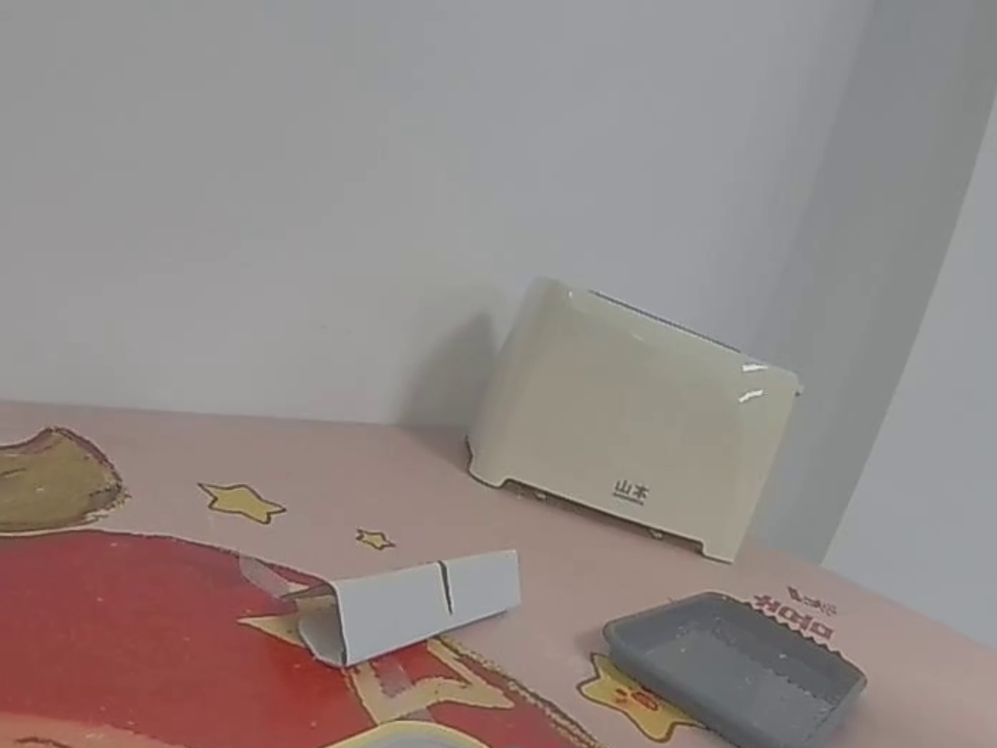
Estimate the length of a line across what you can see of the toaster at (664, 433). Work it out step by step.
Real size: about 23.5 cm
Edges: (495, 370), (769, 473)
Apparent size = sqrt((769 - 495)^2 + (473 - 370)^2) = 293 px
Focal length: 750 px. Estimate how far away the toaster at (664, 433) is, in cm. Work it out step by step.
Depth = focal length * real size / apparent size = 750 * 23.5 / 293 = 60.2 cm
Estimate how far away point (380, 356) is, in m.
0.586
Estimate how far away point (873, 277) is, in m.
1.400
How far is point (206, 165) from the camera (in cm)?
39.4
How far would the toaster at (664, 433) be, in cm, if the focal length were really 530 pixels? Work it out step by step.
Depth = focal length * real size / apparent size = 530 * 23.5 / 293 = 42.5 cm
